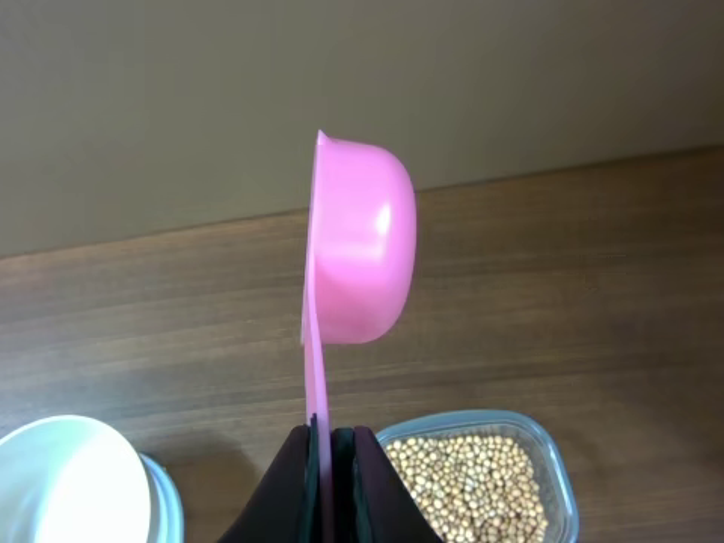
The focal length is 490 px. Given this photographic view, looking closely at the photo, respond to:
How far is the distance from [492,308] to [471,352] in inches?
2.21

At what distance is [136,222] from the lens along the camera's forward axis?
57.8 cm

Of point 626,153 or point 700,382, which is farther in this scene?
point 626,153

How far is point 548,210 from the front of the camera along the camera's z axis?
59.1cm

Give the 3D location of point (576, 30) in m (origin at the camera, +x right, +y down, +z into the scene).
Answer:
(0.192, -0.216, 0.446)

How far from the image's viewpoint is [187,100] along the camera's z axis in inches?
17.28

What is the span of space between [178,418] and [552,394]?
0.371m

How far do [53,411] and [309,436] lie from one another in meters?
0.529

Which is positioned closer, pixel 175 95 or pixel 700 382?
pixel 175 95

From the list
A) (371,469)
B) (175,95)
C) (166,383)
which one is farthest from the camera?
(166,383)

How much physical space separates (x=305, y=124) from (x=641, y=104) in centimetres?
36.7

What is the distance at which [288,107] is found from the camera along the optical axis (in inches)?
18.36

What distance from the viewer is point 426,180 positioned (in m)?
0.600

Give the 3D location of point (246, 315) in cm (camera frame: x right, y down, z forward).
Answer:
(-12.9, 5.0, 53.9)

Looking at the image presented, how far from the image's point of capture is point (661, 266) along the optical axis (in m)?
0.548

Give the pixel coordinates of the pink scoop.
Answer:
[361, 249]

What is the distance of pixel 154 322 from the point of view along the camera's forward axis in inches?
21.22

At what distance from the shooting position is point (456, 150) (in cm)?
56.2
